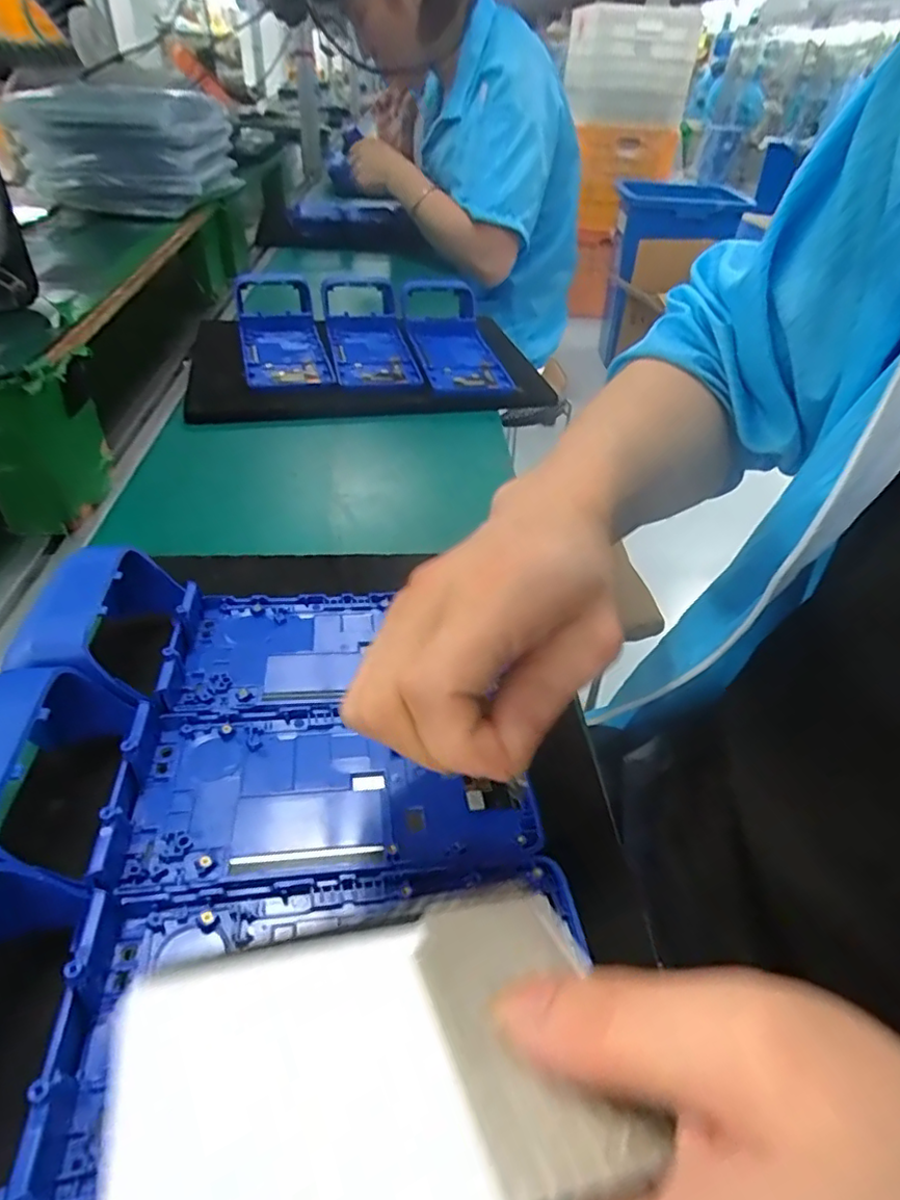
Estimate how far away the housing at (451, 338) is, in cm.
66.5
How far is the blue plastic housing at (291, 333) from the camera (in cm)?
65.0
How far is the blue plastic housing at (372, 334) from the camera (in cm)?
66.0
